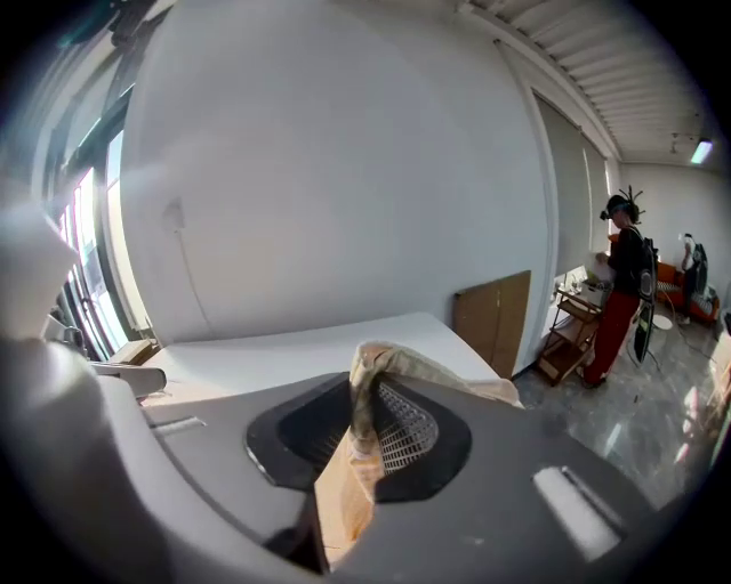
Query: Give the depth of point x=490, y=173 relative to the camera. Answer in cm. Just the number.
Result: 57.6
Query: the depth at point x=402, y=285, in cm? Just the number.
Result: 64.9
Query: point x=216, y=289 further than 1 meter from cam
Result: no
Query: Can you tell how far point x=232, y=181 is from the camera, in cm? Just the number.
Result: 45.1
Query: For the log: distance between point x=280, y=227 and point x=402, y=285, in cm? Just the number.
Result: 48.6
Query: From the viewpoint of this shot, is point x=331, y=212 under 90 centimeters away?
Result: yes
